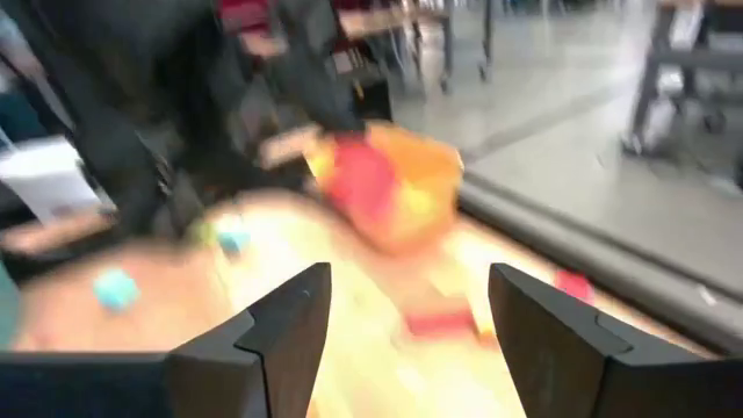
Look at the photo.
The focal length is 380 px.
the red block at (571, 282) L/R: Right.
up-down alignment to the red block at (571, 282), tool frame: Down 13.7 centimetres.
